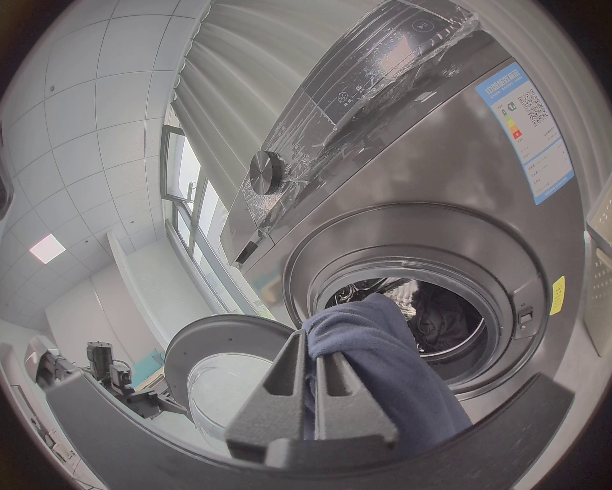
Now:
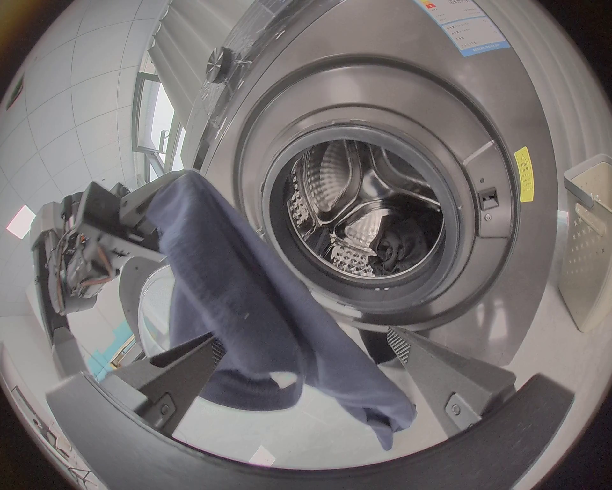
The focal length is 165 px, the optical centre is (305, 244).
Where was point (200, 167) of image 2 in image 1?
[245, 260]
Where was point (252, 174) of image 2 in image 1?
[306, 282]
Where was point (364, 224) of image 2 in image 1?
[402, 291]
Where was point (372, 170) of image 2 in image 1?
hidden
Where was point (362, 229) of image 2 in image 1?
[400, 296]
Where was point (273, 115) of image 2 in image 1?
[334, 241]
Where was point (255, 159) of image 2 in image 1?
[310, 272]
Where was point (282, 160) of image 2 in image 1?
[342, 282]
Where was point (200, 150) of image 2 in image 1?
[246, 248]
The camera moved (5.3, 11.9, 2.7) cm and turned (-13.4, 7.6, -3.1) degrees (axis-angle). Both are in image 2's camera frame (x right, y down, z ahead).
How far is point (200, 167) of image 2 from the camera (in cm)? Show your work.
Match in image 1: (245, 260)
Lens distortion: too large to triangulate
Estimated depth ≈ 31.5 cm
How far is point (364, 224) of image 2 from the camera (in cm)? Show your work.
Match in image 1: (402, 291)
Lens distortion: too large to triangulate
Estimated depth ≈ 54.0 cm
